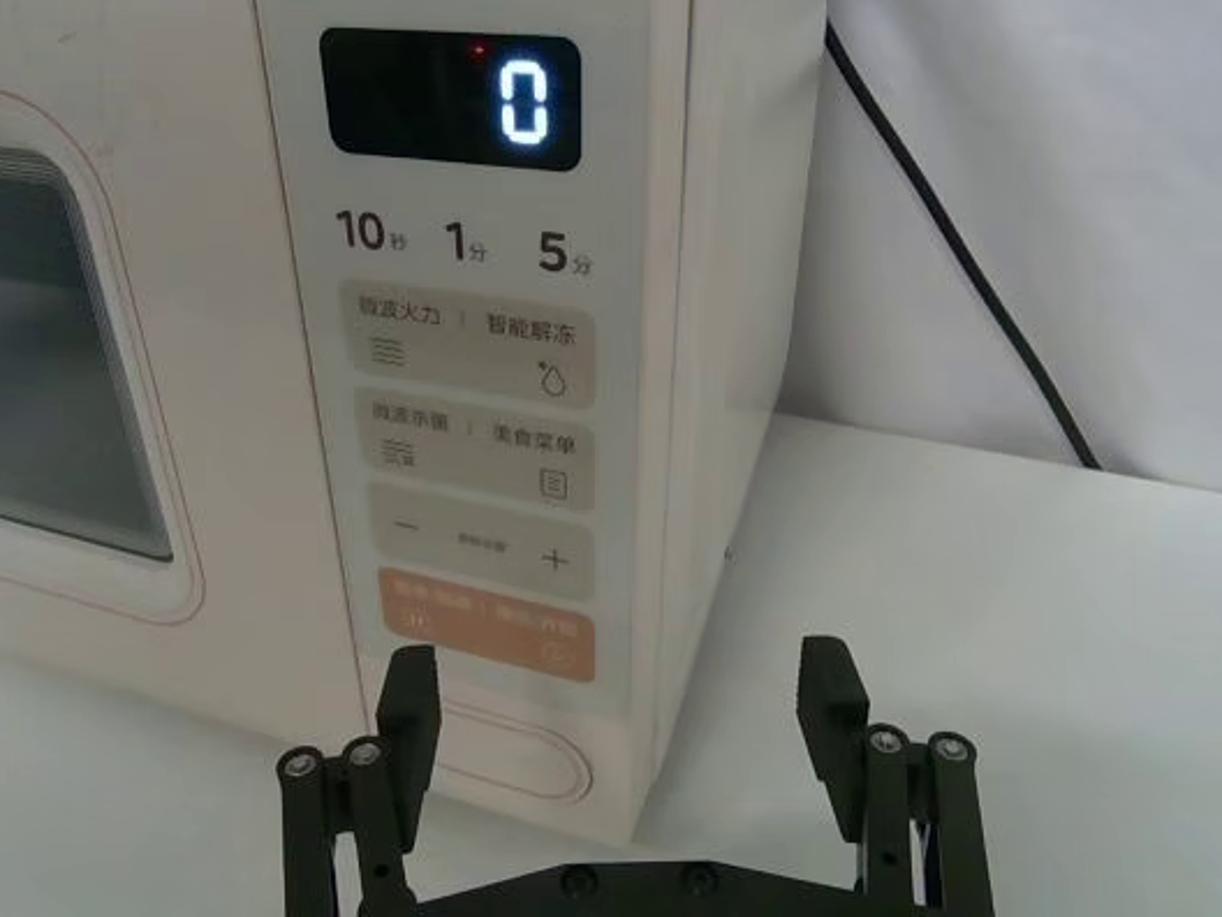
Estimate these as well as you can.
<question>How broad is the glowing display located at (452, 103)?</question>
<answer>I'd say 2.3cm.</answer>
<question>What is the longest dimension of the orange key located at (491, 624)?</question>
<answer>5.9cm.</answer>
